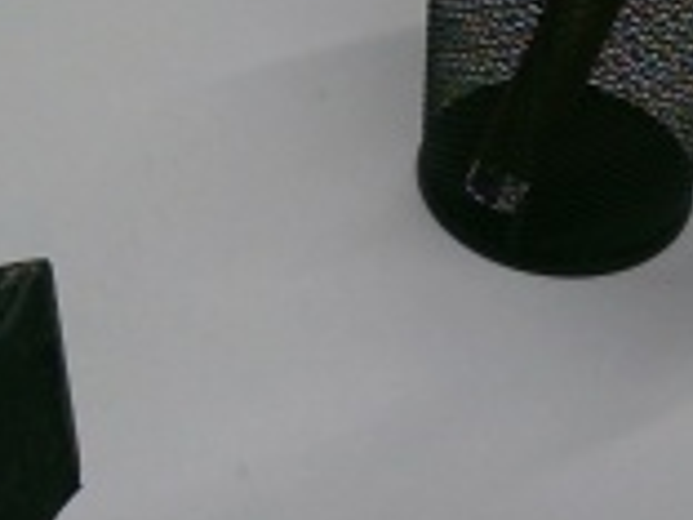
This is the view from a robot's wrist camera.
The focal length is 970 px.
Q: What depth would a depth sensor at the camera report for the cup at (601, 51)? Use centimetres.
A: Measured from the camera, the cup at (601, 51) is 21.2 centimeters away.
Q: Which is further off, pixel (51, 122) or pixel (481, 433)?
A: Of pixel (51, 122) and pixel (481, 433), the more distant from the viewpoint is pixel (51, 122).
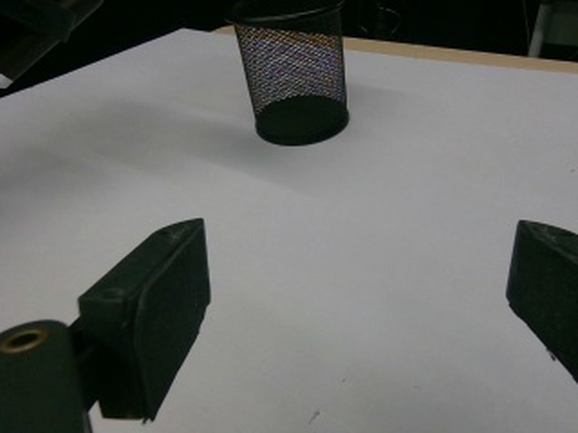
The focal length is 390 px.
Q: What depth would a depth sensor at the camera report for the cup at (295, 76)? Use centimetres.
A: Measured from the camera, the cup at (295, 76) is 28.4 centimeters away.
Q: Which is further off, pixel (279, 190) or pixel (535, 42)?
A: Of pixel (279, 190) and pixel (535, 42), the more distant from the viewpoint is pixel (535, 42).
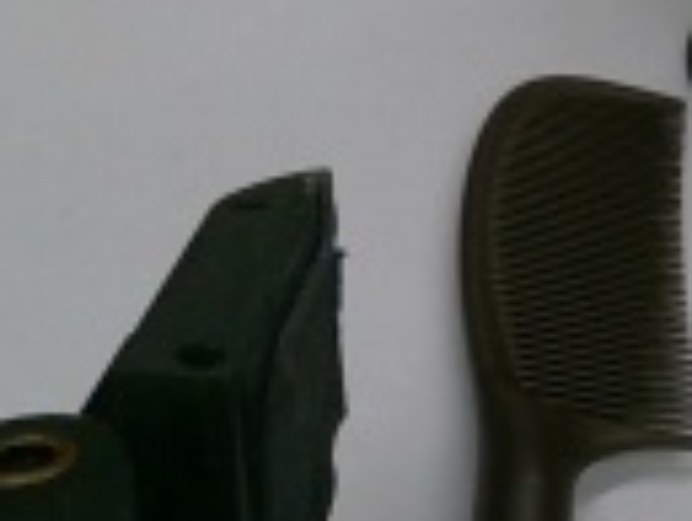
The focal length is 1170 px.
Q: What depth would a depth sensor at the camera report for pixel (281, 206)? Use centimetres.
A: Measured from the camera, pixel (281, 206) is 10.3 centimeters away.
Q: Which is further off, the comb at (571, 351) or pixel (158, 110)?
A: Of the comb at (571, 351) and pixel (158, 110), the more distant from the viewpoint is pixel (158, 110).
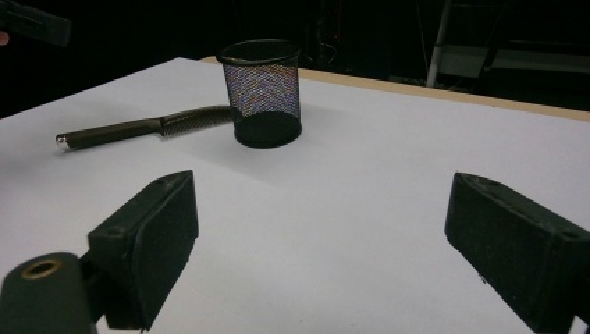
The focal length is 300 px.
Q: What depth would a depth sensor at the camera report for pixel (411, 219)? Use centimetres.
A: Measured from the camera, pixel (411, 219) is 24.6 centimeters away.
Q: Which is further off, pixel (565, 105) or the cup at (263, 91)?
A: Of pixel (565, 105) and the cup at (263, 91), the more distant from the viewpoint is pixel (565, 105).
